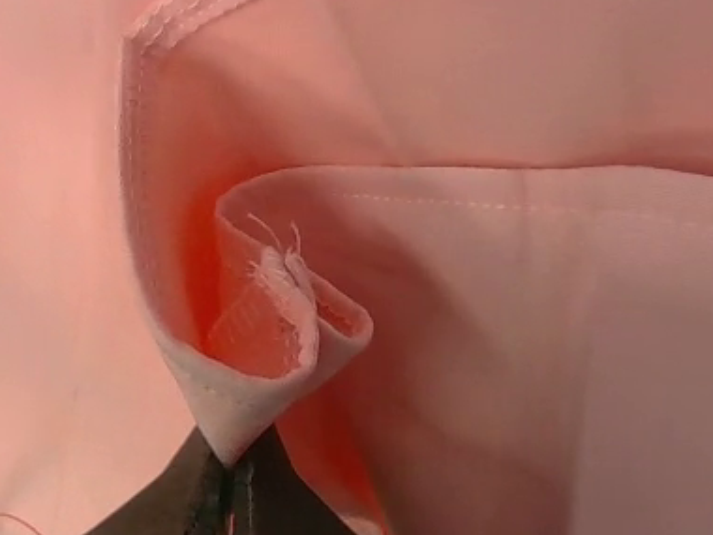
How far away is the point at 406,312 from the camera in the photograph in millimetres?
148

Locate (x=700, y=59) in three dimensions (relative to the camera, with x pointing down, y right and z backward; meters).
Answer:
(-0.029, 0.049, -0.115)

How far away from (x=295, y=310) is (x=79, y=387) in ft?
0.330

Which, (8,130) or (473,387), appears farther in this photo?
(8,130)

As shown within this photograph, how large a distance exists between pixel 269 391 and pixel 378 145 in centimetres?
5.0

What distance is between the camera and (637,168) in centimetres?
12.2

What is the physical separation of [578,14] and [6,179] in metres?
0.147

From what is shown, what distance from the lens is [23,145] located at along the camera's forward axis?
18.6 centimetres

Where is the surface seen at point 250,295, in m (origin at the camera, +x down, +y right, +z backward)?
(0.006, -0.021, -0.147)

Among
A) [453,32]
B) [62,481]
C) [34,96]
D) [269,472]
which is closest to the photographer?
[269,472]

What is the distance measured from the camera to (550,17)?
0.398 feet

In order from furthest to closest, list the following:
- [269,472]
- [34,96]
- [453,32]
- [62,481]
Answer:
[62,481] > [34,96] > [453,32] > [269,472]

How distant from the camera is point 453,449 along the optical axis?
15.4 centimetres

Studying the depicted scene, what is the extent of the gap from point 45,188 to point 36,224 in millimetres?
12

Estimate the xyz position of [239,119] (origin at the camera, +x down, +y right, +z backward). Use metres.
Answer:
(-0.030, -0.024, -0.152)

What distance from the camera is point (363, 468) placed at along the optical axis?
0.165 metres

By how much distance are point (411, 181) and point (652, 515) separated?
0.248 ft

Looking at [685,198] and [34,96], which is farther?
[34,96]

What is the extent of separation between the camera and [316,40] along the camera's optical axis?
0.139m

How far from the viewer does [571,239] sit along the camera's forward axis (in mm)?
130

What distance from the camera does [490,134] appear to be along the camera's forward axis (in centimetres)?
13.1

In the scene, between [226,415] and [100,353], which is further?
[100,353]
